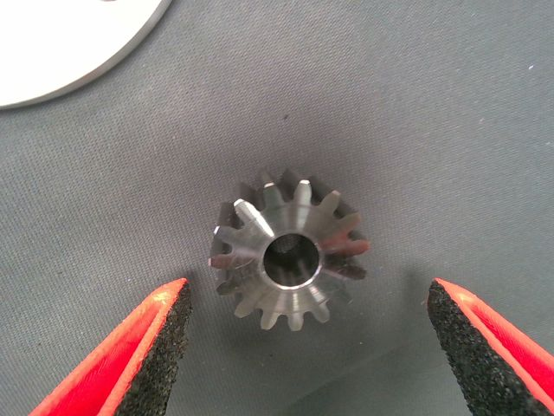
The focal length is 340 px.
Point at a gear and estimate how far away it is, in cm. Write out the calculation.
Position in the image: (283, 250)
Opposite edges: (235, 310), (335, 191)
Apparent size = √((335 - 235)² + (310 - 191)²) = 155 px
Real size ≈ 4.4 cm
Distance = focal length · real size / apparent size = 340 · 4.4 / 155 = 9.7 cm
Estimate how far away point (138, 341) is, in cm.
7.3
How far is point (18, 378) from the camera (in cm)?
11.0
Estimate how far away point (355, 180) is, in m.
0.109
